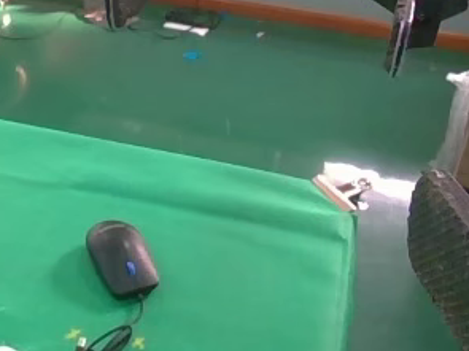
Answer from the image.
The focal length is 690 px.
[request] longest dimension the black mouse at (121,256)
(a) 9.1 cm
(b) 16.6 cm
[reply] (a)
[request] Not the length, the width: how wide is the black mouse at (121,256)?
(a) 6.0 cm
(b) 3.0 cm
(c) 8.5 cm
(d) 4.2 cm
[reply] (a)
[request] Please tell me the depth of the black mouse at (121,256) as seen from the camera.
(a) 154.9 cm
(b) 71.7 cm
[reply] (b)
